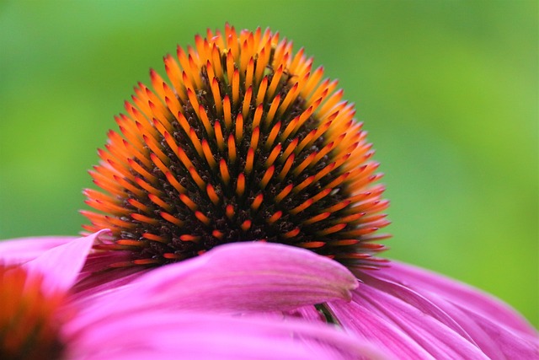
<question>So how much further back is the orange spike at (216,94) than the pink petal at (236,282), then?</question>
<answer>2.8 centimeters</answer>
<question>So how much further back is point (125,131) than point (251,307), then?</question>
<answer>2.9 centimeters</answer>
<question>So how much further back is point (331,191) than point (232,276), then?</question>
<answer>2.8 centimeters</answer>
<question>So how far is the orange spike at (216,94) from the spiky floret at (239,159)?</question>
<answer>0.9 centimeters</answer>
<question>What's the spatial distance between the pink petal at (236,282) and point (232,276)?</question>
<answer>0.1 centimeters</answer>
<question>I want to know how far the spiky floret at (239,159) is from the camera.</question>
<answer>11.6 centimeters</answer>
